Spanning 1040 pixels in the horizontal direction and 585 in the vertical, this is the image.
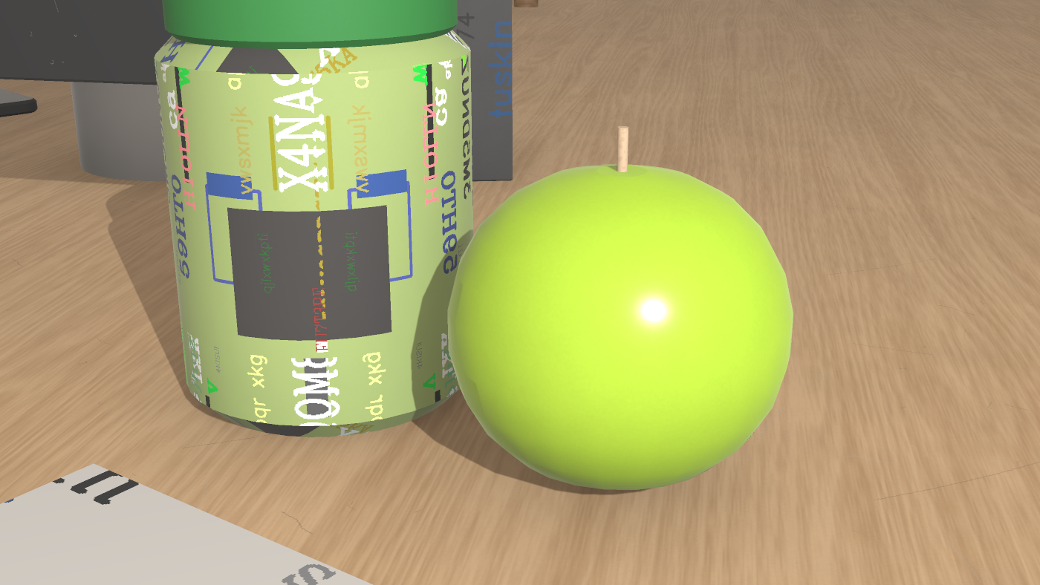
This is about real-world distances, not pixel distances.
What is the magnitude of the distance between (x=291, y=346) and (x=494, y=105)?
29.4 centimetres

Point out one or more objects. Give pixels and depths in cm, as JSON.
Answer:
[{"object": "jar", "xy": [316, 206], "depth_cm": 29.3}]

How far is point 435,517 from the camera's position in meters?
0.28

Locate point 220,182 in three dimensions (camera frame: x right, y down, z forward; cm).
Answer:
(-7.3, -2.7, 29.5)

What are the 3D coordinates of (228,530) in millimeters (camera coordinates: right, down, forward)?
(-47, 39, 196)

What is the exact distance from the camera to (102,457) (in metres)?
0.31

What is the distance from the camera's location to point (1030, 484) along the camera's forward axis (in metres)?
0.29

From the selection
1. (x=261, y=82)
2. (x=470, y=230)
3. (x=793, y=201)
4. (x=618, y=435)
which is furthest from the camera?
(x=793, y=201)

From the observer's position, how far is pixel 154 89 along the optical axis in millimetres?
576

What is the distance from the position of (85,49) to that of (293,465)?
207mm

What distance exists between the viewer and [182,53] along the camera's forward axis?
29.6 cm

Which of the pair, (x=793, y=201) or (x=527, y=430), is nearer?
(x=527, y=430)

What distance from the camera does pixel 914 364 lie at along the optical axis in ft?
1.20

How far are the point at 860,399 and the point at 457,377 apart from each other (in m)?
0.12

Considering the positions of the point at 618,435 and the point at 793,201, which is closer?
the point at 618,435

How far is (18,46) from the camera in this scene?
43.7cm

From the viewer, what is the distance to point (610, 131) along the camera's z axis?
27.73 inches

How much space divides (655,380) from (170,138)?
140mm
